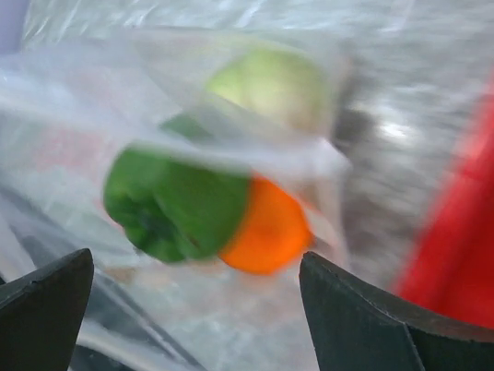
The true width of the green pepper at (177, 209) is 7.6 centimeters.
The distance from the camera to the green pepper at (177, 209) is 18.1 centimeters.
